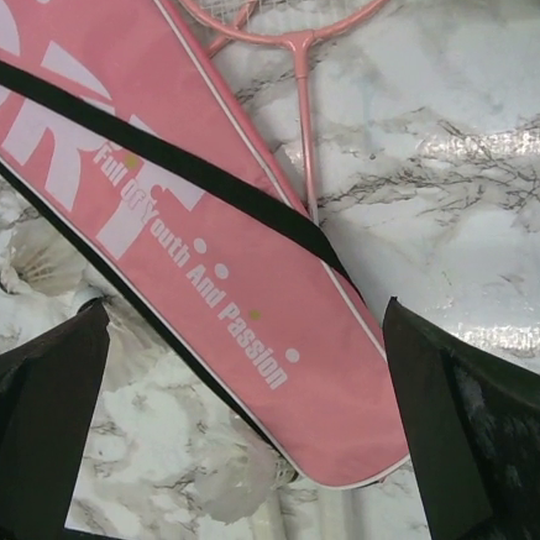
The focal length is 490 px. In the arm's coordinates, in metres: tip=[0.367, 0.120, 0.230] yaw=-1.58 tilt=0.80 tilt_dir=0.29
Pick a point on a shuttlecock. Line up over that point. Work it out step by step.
Shuttlecock: at (242, 470)
Going straight down, the gripper lands at: (334, 248)
Gap right in the image ≈ -0.061 m
Gap up in the image ≈ -0.156 m
Image right, in the arm's axes = (cos(yaw), sin(yaw)) = (cos(-1.58), sin(-1.58)) = (-0.009, -1.000)
Image up, in the arm's axes = (-sin(yaw), cos(yaw)) = (1.000, -0.009)
Move = gap right × image right + gap up × image up = -0.061 × (-0.009, -1.000) + (-0.156) × (1.000, -0.009) = (-0.155, 0.062) m
New position = tip + move = (0.367, 0.120) + (-0.155, 0.062) = (0.212, 0.182) m
Length of the move = √((-0.155)² + 0.062²) = 0.167 m
Lined up already (within 0.02 m)? 0.167 ≥ 0.02, so no
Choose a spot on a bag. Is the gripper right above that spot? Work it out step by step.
Bag: at (61, 63)
Going straight down, the gripper lands at: (334, 248)
Gap right in the image ≈ -0.208 m
Gap up in the image ≈ 0.138 m
Image right, in the arm's axes = (cos(yaw), sin(yaw)) = (cos(-1.58), sin(-1.58)) = (-0.009, -1.000)
Image up, in the arm's axes = (-sin(yaw), cos(yaw)) = (1.000, -0.009)
Move = gap right × image right + gap up × image up = -0.208 × (-0.009, -1.000) + 0.138 × (1.000, -0.009) = (0.140, 0.207) m
New position = tip + move = (0.367, 0.120) + (0.140, 0.207) = (0.507, 0.327) m
Length of the move = √(0.140² + 0.207²) = 0.250 m
Lined up (within 0.02 m)? 0.250 ≥ 0.02, so no
